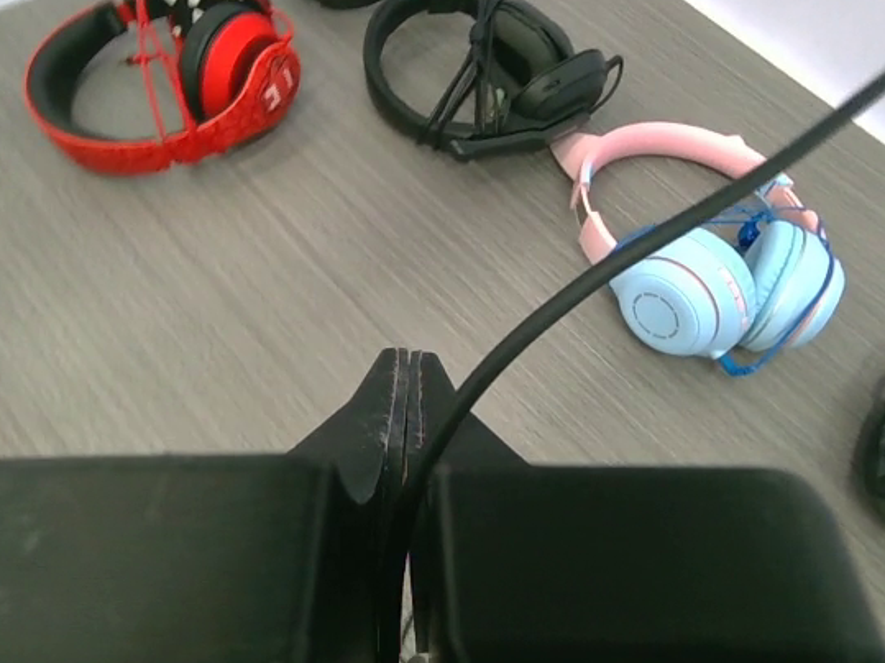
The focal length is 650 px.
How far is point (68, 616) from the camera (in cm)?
3.0
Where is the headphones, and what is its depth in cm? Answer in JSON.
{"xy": [233, 69], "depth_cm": 43.1}
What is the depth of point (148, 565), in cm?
3.1
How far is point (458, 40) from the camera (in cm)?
57.5
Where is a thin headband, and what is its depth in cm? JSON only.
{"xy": [580, 155], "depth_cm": 49.3}
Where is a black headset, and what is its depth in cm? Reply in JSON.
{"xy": [537, 89], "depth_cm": 46.8}
